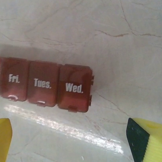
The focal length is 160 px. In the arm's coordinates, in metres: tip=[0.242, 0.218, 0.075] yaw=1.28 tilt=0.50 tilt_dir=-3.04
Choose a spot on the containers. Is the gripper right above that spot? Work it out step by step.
Containers: at (31, 83)
Where the gripper would land: (78, 108)
Error right in the image ≈ -0.043 m
Error up in the image ≈ 0.022 m
Image right, in the arm's axes = (cos(yaw), sin(yaw)) = (cos(1.28), sin(1.28)) = (0.287, 0.958)
Image up, in the arm's axes = (-sin(yaw), cos(yaw)) = (-0.958, 0.287)
Move = error right * image right + error up * image up = -0.043 * (0.287, 0.958) + 0.022 * (-0.958, 0.287) = (-0.033, -0.035) m
Target = tip + move = (0.242, 0.218) + (-0.033, -0.035) = (0.209, 0.183) m
Distance to move = sqrt((-0.033)^2 + (-0.035)^2) = 0.048 m
Lined up (within 0.02 m)? 0.048 >= 0.02, so no
